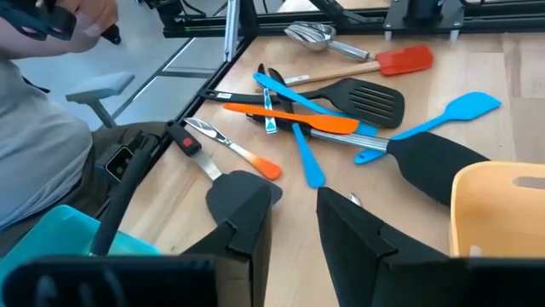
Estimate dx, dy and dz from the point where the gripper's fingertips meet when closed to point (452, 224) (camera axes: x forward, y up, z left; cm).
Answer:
(11.6, -4.1, -13.8)

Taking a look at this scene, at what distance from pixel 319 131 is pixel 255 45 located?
1.106 ft

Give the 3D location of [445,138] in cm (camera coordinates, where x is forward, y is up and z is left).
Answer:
(31.5, 1.5, -20.0)

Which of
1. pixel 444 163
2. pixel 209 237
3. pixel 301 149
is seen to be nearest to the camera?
pixel 209 237

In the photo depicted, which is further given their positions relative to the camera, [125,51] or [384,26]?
[125,51]

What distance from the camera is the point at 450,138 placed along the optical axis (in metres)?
0.342

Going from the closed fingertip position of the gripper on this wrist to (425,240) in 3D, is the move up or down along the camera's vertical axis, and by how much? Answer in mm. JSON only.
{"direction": "down", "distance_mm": 70}

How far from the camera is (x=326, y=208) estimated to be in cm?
9.3

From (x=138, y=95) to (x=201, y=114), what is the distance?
2.065 m

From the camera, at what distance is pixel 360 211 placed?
0.270 ft

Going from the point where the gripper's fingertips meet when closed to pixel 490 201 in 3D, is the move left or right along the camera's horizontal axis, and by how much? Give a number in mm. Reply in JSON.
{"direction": "right", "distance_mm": 187}

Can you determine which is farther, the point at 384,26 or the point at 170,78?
the point at 170,78

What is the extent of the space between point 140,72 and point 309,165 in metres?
2.634

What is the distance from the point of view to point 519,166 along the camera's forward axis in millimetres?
218

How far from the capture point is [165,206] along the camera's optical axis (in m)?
0.380

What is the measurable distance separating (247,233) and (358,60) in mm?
487

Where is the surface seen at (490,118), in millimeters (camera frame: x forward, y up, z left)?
(347, 41, -278)

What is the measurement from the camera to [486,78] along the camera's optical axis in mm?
393

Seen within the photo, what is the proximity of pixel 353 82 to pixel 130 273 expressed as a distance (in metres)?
0.424

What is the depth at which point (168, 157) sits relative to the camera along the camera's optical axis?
0.448m

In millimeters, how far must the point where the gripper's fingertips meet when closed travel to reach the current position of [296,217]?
221

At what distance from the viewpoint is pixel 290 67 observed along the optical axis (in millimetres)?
531

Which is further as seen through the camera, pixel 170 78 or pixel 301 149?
pixel 170 78

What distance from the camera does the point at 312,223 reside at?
0.314m

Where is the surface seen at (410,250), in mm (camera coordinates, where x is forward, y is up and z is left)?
(61, -22, -31)

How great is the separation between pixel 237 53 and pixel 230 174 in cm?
34.3

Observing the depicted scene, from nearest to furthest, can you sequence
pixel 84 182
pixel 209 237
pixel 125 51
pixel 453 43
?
pixel 209 237, pixel 453 43, pixel 84 182, pixel 125 51
